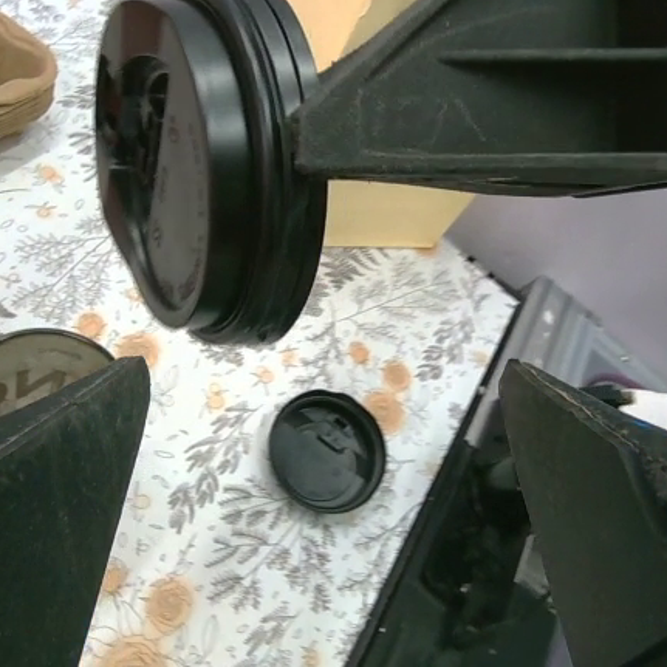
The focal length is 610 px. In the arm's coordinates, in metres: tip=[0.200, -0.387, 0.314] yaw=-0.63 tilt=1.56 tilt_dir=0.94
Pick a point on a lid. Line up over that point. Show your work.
Lid: at (324, 441)
Going straight down, the gripper lands at: (119, 610)
Error right in the image ≈ 0.122 m
Error up in the image ≈ 0.128 m
Image right, in the arm's axes = (cos(yaw), sin(yaw)) = (cos(-0.63), sin(-0.63)) = (0.808, -0.589)
Image up, in the arm's axes = (-sin(yaw), cos(yaw)) = (0.589, 0.808)
Move = error right × image right + error up × image up = 0.122 × (0.808, -0.589) + 0.128 × (0.589, 0.808) = (0.174, 0.032) m
Goal = tip + move = (0.200, -0.387) + (0.174, 0.032) = (0.374, -0.355) m
Length of the move = √(0.174² + 0.032²) = 0.177 m
Already lined up (within 0.02 m)? 0.177 ≥ 0.02, so no
